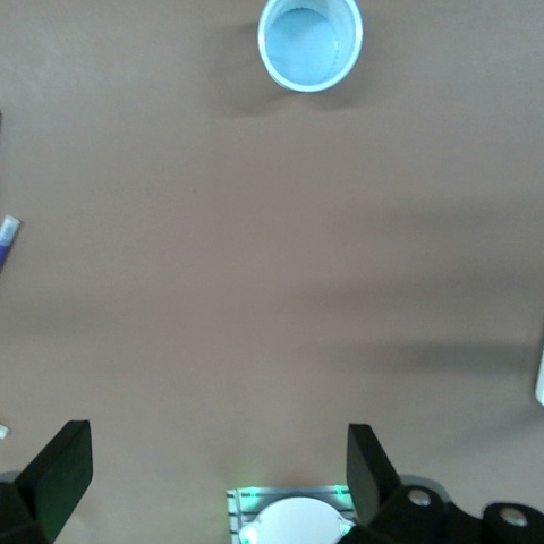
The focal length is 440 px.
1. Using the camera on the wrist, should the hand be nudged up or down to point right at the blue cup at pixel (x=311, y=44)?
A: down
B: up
B
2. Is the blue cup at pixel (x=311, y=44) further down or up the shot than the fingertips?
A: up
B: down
A
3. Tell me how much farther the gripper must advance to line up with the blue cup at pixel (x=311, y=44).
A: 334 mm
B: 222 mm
A
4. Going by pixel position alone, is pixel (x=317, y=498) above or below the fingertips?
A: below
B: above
A
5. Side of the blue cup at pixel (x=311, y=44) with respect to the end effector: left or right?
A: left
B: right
B
